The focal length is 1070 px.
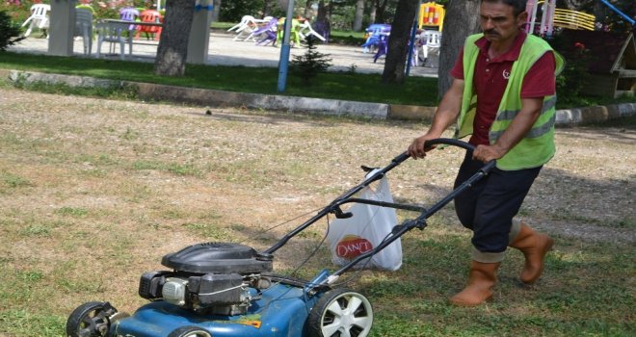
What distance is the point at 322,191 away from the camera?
28.6ft

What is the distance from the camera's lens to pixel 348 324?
186 inches

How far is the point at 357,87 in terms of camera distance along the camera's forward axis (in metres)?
17.6

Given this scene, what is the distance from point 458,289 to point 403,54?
13.2 metres

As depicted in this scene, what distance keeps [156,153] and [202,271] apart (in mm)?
5710

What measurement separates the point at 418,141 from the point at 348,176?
3982mm

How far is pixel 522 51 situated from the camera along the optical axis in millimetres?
5363

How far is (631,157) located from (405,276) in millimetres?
6129

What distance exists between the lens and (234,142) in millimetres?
10742

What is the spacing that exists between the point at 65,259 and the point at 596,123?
36.6 ft

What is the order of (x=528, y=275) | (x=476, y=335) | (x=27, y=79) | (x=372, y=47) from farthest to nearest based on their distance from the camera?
1. (x=372, y=47)
2. (x=27, y=79)
3. (x=528, y=275)
4. (x=476, y=335)

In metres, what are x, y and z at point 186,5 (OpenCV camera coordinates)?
(-2.10, -2.61, 17.08)

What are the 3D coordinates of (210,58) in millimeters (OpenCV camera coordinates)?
(-2584, -2654, 25719)

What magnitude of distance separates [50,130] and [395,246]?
5462 mm

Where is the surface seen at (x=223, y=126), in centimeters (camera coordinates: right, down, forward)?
(-105, -46, 1178)

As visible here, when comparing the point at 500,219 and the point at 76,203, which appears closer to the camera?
the point at 500,219

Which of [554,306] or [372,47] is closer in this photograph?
[554,306]

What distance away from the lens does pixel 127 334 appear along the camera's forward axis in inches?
171

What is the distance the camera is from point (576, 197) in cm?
909

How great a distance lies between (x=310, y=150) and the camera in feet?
34.7

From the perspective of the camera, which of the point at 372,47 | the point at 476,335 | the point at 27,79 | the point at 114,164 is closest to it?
the point at 476,335

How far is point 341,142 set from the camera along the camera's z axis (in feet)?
36.6
